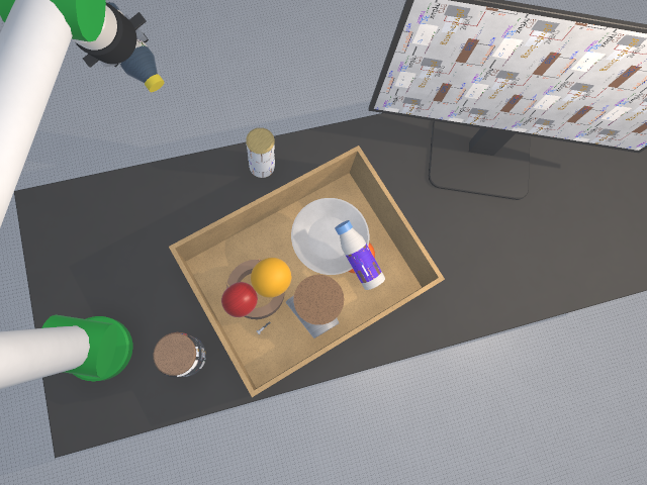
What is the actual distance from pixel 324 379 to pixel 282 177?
420 millimetres

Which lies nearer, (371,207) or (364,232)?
(364,232)

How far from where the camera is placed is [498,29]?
29.40 inches

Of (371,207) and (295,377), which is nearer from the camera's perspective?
(295,377)

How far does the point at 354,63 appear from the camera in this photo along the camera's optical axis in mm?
1887

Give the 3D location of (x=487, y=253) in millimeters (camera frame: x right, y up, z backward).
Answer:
(345, -22, -1116)

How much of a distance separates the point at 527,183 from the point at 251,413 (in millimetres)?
1011

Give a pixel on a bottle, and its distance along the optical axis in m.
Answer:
(359, 256), 0.948 m

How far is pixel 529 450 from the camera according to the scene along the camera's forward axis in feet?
5.34

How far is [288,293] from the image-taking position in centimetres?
105.7

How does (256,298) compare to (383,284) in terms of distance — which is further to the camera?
(383,284)

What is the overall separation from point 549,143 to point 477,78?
413mm

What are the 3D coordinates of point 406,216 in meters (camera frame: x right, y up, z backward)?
(0.176, 0.054, -1.119)

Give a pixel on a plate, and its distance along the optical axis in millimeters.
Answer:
[322, 236], 1016 millimeters

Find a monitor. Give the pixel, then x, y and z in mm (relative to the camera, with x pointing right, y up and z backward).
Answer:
(512, 86), at (311, 258, -877)

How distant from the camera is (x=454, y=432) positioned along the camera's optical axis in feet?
5.31

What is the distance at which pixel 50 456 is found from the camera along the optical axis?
1.51 m

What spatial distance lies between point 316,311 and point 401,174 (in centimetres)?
36.7

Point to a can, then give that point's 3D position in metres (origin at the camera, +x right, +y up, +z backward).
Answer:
[261,152], at (-0.115, 0.167, -0.984)

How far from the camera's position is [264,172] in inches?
42.47

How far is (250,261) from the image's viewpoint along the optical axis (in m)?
1.02
